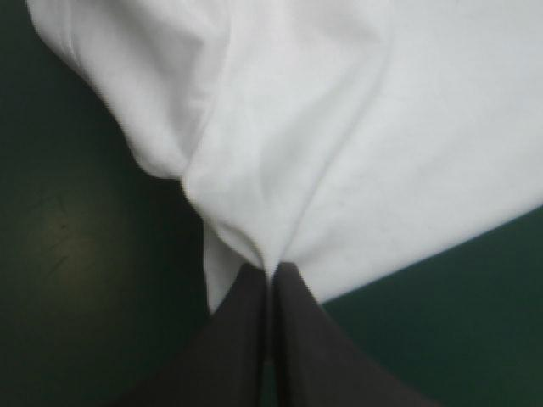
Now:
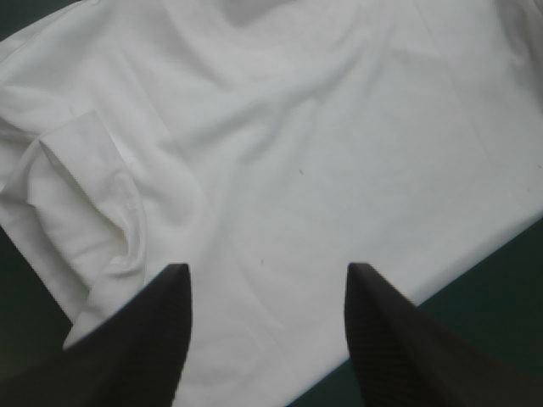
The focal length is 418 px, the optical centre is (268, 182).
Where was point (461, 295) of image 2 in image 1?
out of view
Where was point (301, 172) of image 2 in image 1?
out of view
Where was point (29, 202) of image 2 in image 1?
out of view
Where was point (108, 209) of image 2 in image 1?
out of view
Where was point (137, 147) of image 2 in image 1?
out of view
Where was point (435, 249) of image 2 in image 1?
out of view
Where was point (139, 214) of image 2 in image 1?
out of view
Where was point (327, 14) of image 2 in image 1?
out of view
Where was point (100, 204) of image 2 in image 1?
out of view
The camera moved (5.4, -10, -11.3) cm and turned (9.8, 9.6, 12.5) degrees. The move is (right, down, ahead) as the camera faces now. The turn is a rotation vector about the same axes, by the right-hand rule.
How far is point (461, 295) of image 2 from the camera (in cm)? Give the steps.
Match in image 1: out of view, so can't triangulate
Depth ≈ 35.4 cm
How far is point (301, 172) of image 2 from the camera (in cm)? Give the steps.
Match in image 1: out of view, so can't triangulate
Depth ≈ 33.3 cm
